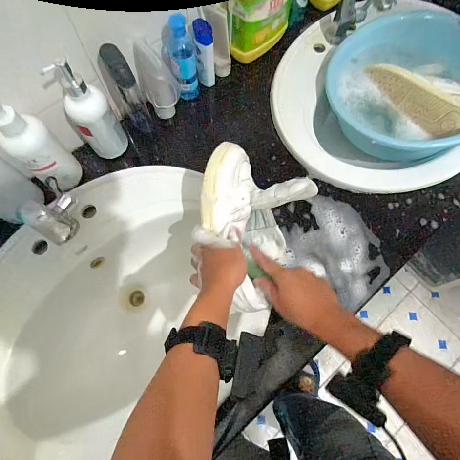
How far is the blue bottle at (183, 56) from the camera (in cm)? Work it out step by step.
Opposite edges: (174, 13), (192, 99)
Real span ≈ 17.0 cm
Span in pixels = √((192 − 174)² + (99 − 13)²) = 88 px
Focal length ≈ 300 px
Depth = focal length × real span ÷ span in pixels = 300 × 17.0 ÷ 88 = 58.0 cm
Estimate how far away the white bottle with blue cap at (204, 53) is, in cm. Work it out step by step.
Opposite edges: (200, 18), (209, 87)
Real span ≈ 14.2 cm
Span in pixels = √((209 − 200)² + (87 − 18)²) = 70 px
Depth = focal length × real span ÷ span in pixels = 300 × 14.2 ÷ 70 = 60.9 cm
